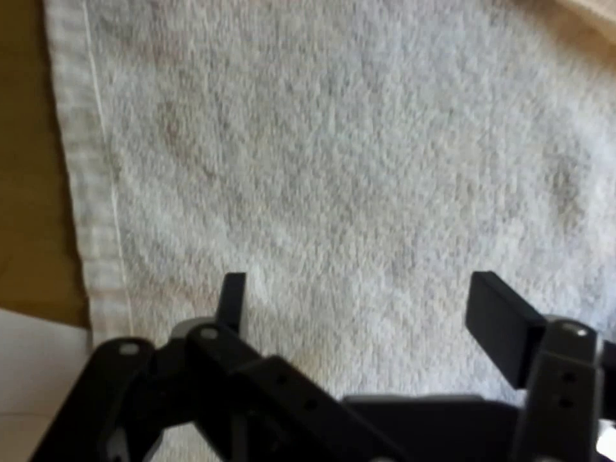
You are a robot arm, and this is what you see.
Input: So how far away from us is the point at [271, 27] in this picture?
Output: It's about 18.1 cm away.
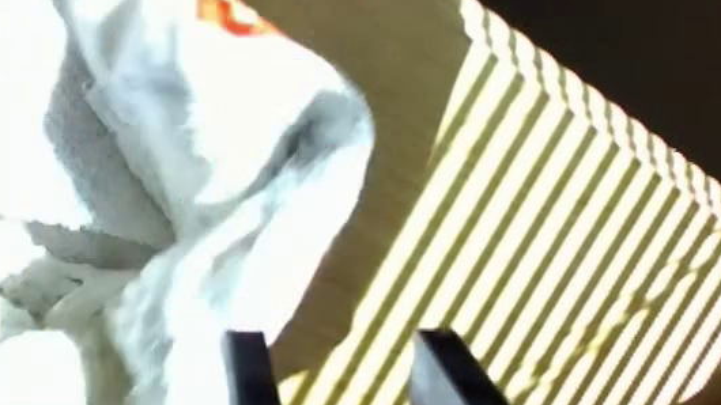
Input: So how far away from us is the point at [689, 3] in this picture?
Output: It's about 76.6 cm away.
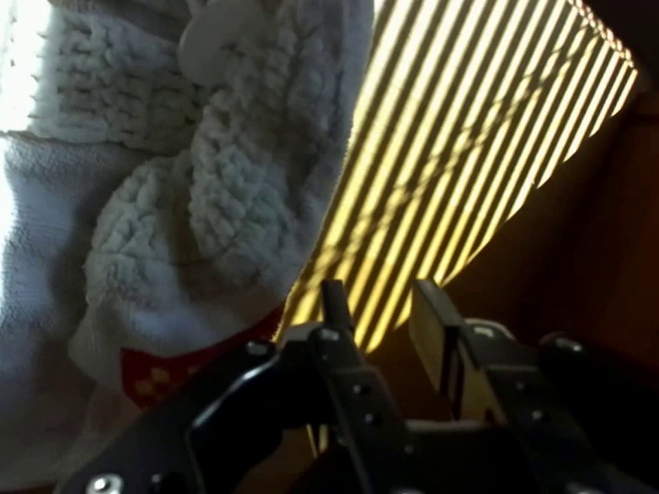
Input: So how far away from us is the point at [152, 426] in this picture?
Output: It's about 9.2 cm away.
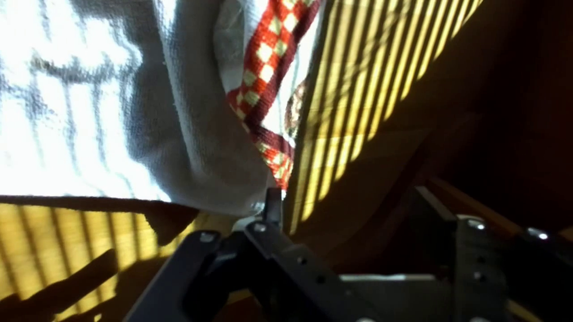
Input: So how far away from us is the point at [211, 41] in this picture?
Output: It's about 21.2 cm away.
